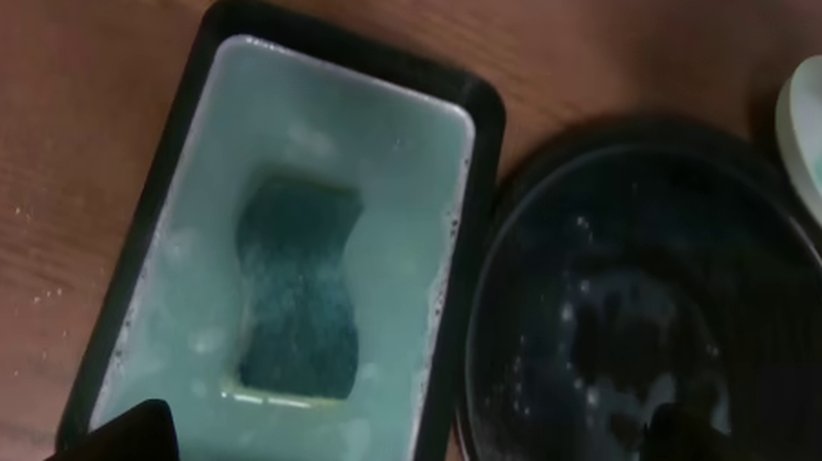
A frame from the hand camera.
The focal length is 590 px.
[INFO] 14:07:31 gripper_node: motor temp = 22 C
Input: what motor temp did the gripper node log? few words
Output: 22 C
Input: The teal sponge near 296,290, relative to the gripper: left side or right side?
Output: left
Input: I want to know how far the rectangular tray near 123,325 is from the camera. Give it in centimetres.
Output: 31.2 cm
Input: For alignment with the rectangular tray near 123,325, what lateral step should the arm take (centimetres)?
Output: left 15.1 cm
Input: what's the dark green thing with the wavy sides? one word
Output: Sponge
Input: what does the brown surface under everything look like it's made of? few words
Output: Wood, going by the grain
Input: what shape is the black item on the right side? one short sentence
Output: It's round.
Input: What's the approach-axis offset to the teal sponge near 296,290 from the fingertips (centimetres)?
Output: 21.7 cm
